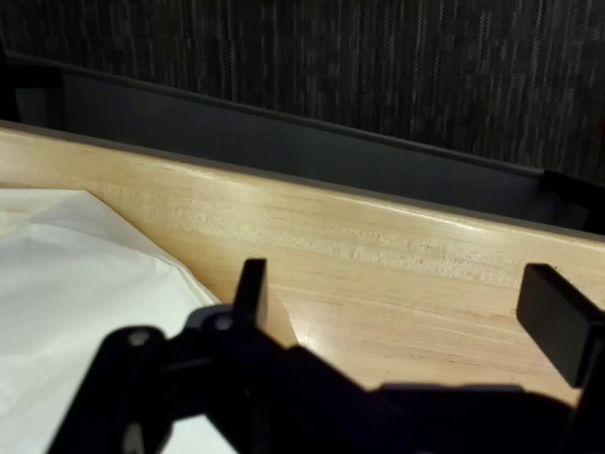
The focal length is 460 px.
| depth to pixel column 74, row 345 | 38.5 cm |
| camera-to-pixel column 67, row 154 distance | 35.8 cm |
| measured depth of pixel column 602, row 144 | 122.0 cm |
| foreground pick, the cloth at pixel column 59, row 271 vs pixel column 314, row 67 | the cloth at pixel column 59, row 271 |
